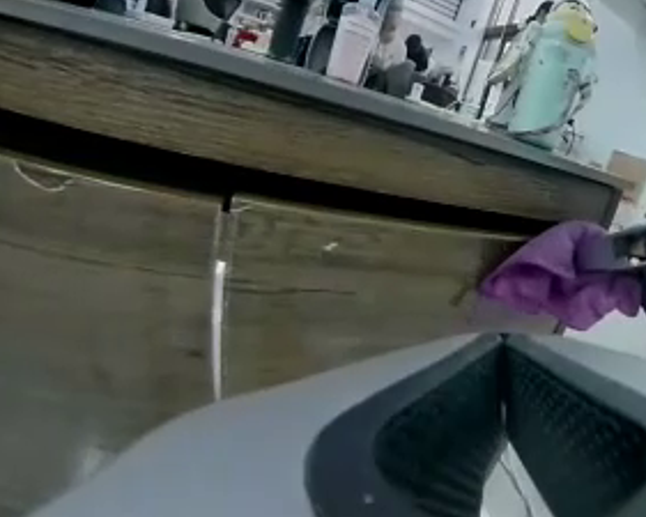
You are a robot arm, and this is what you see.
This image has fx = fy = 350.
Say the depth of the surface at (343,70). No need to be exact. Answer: 56 centimetres
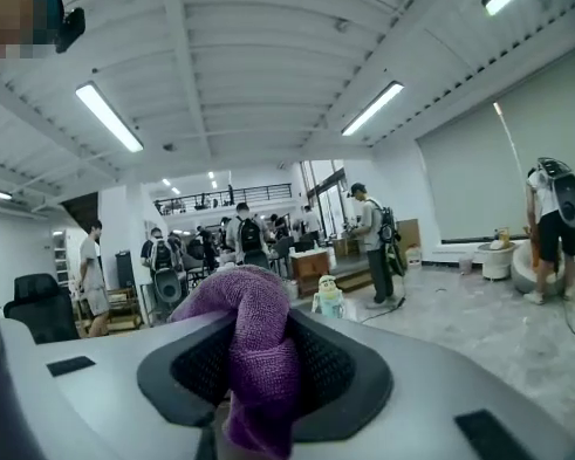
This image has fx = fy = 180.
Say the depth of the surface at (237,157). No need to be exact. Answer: 308 centimetres
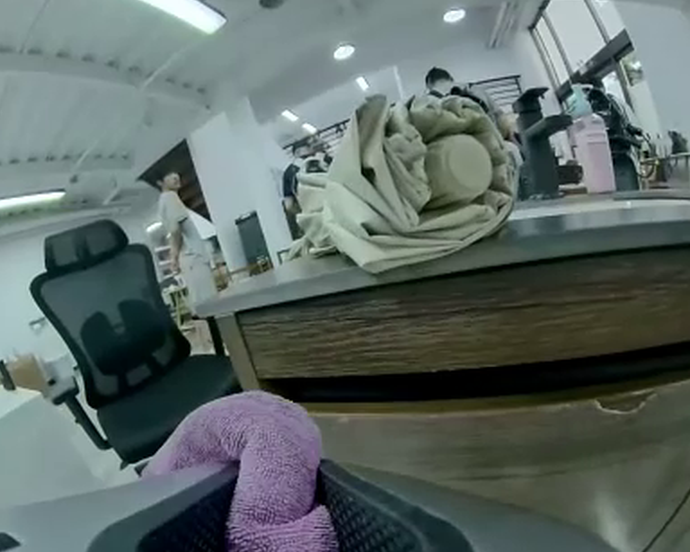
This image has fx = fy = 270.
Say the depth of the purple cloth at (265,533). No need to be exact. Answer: 6 centimetres
